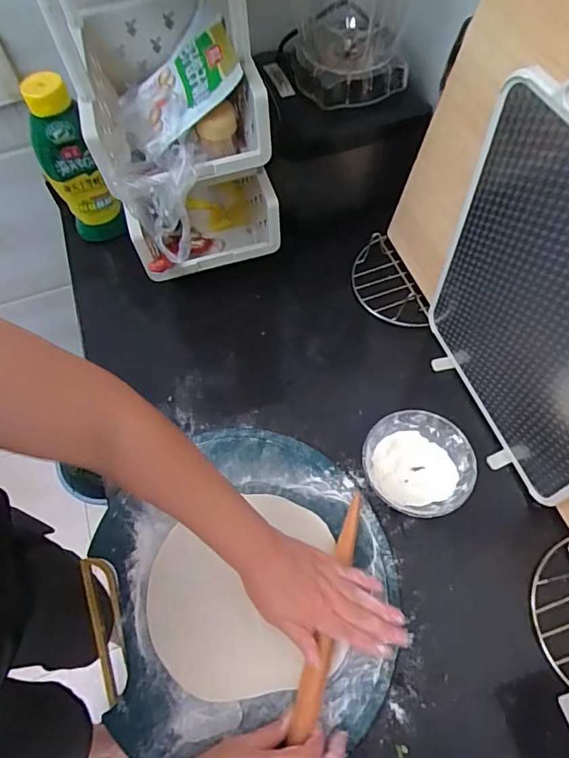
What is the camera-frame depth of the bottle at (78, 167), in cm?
71.3
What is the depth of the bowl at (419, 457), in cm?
57.7
